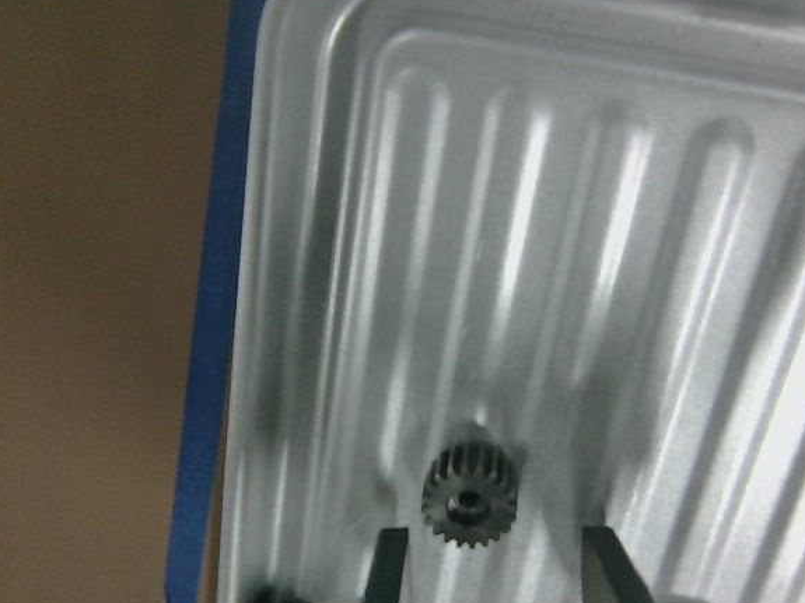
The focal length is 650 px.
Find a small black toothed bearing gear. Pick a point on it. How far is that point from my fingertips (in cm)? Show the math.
Where the fingertips would meet: at (494, 565), depth ≈ 16.0 cm
Small black toothed bearing gear: at (469, 493), depth ≈ 14.8 cm
Forward = object depth − fingertip depth = 14.8 − 16.0 = -1.2 cm
Right of the fingertips ≈ -0.7 cm
Down from the fingertips ≈ -2.1 cm
Straight-line distance = √(forward² + right² + down²) = √((-1.2)² + (-0.7)² + (-2.1)²) = 2.5 cm
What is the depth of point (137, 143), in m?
0.146
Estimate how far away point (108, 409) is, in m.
0.169
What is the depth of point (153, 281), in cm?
15.6
